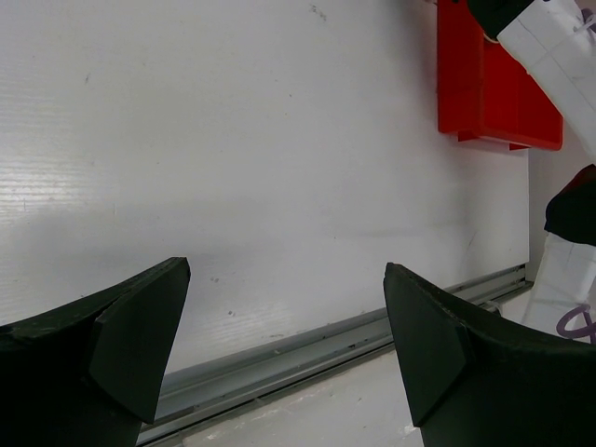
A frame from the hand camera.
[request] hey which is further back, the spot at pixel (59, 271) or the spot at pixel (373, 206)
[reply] spot at pixel (373, 206)
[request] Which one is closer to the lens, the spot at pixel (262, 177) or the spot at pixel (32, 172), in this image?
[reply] spot at pixel (32, 172)
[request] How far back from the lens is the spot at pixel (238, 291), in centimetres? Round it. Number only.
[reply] 39
